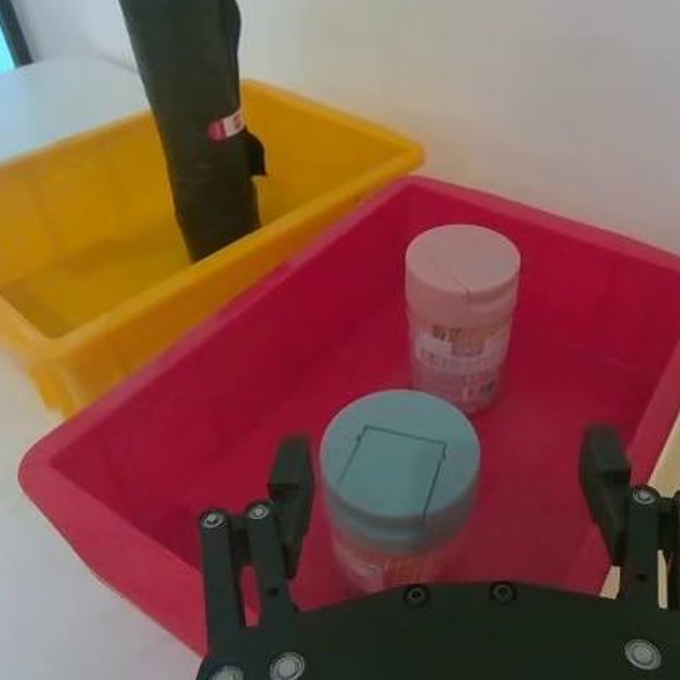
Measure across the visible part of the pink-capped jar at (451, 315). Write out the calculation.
Real size ≈ 4.5 cm
Endpoints: (406, 310), (511, 323)
Size in the image = √((511 - 406)² + (323 - 310)²) = 106 px
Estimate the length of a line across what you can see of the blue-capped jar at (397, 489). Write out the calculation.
Real size ≈ 4.5 cm
Endpoints: (324, 498), (477, 480)
Size in the image = √((477 - 324)² + (498 - 480)²) = 154 px
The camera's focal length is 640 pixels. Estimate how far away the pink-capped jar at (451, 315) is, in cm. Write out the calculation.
Depth = focal length × real size / size in the image = 640 × 4.5 / 106 = 27.2 cm
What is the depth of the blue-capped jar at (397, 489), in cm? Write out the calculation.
Depth = focal length × real size / size in the image = 640 × 4.5 / 154 = 18.7 cm
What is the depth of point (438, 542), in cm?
18.8
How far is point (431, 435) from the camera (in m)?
0.20
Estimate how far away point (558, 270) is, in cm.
32.2
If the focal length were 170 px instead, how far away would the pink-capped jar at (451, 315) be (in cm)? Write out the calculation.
Depth = focal length × real size / size in the image = 170 × 4.5 / 106 = 7.2 cm
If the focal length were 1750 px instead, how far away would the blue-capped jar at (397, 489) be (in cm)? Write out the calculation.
Depth = focal length × real size / size in the image = 1750 × 4.5 / 154 = 51.1 cm
